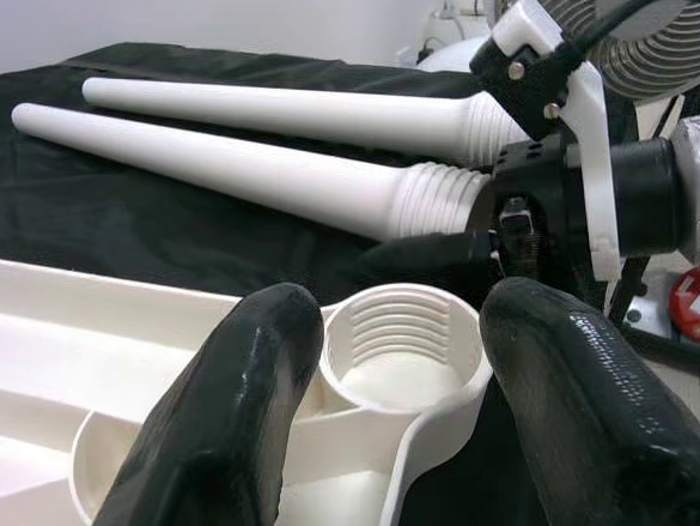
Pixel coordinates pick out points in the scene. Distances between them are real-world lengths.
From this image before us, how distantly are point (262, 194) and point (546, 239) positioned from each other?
15.6 centimetres

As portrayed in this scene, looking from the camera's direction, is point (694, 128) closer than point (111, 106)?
Yes

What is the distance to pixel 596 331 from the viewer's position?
69 millimetres

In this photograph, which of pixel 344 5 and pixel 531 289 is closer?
pixel 531 289

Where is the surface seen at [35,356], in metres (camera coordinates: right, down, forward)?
(-0.120, 0.035, 0.185)

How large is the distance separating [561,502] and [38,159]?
39.7cm

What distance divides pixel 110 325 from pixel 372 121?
200 millimetres

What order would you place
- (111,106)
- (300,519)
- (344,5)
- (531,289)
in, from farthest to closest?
(344,5), (111,106), (300,519), (531,289)

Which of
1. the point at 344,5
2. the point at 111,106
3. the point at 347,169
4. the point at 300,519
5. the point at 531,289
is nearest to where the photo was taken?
the point at 531,289

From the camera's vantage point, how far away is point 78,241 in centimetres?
26.4

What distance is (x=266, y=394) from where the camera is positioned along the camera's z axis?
0.066m

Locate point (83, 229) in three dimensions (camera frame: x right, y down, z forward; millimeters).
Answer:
(-150, -19, 274)

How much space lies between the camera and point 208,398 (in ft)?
0.204

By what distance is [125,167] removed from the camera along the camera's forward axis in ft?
1.098

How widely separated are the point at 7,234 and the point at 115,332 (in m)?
0.133

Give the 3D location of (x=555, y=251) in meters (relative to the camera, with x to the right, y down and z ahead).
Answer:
(0.081, -0.005, 0.189)

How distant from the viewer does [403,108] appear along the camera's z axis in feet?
1.011

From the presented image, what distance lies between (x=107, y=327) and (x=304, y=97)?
8.26 inches

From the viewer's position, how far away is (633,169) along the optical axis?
0.588 ft

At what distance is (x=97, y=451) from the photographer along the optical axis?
5.53 inches

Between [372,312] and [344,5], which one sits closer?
[372,312]

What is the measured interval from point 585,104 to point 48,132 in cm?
36.0

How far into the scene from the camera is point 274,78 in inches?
17.68
